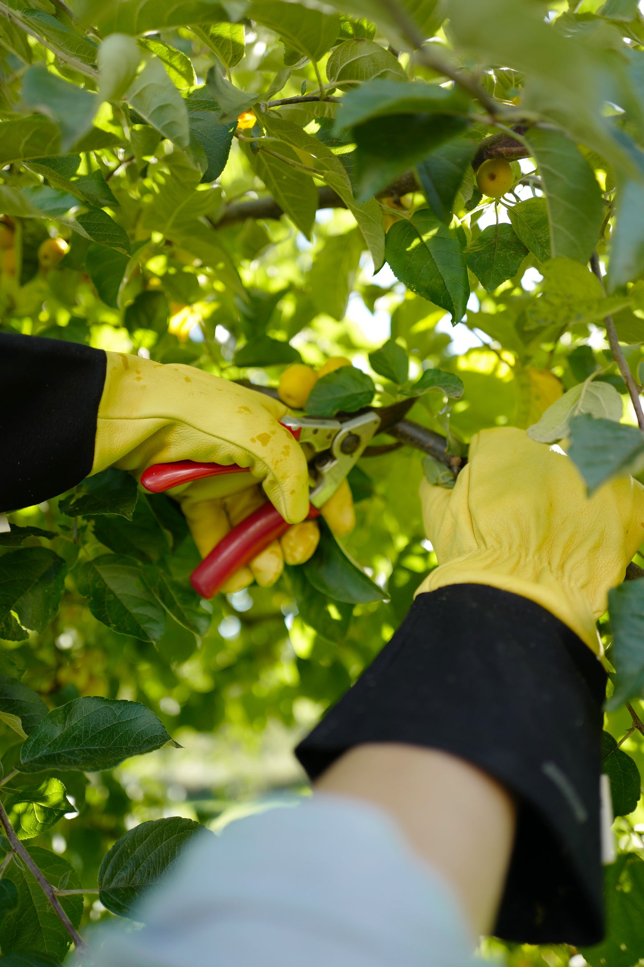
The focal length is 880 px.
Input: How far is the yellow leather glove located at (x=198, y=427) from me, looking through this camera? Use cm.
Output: 52.8cm
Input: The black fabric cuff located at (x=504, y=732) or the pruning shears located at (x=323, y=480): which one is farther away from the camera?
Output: the pruning shears
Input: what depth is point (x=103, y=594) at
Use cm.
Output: 62.7cm
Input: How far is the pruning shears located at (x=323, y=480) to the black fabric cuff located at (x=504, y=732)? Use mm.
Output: 281mm
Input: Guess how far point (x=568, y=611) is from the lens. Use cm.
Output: 42.9cm
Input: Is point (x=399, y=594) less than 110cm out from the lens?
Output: yes
